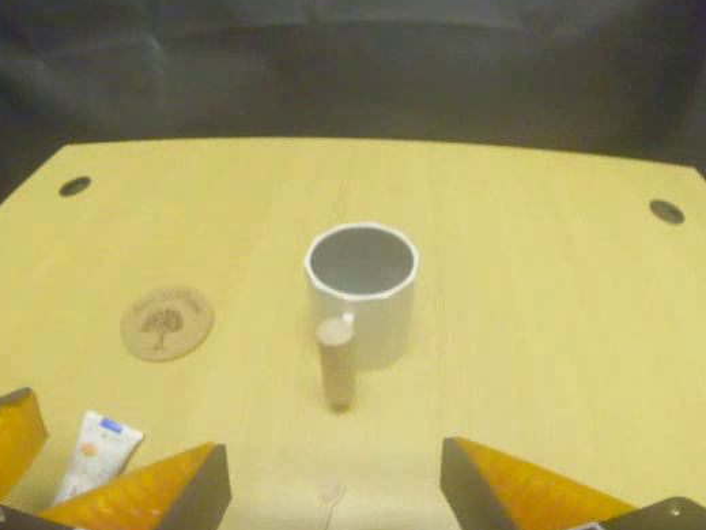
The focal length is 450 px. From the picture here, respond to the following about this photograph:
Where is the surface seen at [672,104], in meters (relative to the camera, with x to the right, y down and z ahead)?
(0.525, -0.287, 0.527)

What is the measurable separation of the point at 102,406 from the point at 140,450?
0.192ft

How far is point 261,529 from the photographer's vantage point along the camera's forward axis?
0.234 metres

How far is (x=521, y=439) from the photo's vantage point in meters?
0.280

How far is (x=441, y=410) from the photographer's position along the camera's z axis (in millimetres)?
305

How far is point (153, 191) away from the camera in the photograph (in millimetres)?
549

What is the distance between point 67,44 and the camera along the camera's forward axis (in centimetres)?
62.7

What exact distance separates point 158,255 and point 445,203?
341mm

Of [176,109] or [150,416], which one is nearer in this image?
[150,416]

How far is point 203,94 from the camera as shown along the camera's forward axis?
69.1cm

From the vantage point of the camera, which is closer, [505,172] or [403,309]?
[403,309]

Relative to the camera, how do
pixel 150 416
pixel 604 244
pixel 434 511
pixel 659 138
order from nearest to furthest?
pixel 434 511 → pixel 150 416 → pixel 604 244 → pixel 659 138

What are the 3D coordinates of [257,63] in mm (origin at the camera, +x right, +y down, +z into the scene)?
(-156, -375, 641)

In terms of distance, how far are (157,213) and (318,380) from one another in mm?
333

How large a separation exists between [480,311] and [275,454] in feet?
0.730

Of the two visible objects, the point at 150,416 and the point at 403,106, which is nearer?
the point at 150,416

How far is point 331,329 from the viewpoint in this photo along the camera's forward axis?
0.823ft

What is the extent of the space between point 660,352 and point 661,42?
20.75 inches

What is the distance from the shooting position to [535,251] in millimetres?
444

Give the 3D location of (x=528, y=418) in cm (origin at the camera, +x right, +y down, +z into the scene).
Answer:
(13.2, 13.2, 29.3)

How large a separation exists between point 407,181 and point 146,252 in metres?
0.338

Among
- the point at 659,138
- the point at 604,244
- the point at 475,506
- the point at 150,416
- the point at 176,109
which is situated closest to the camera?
the point at 475,506

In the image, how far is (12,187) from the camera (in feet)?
2.487
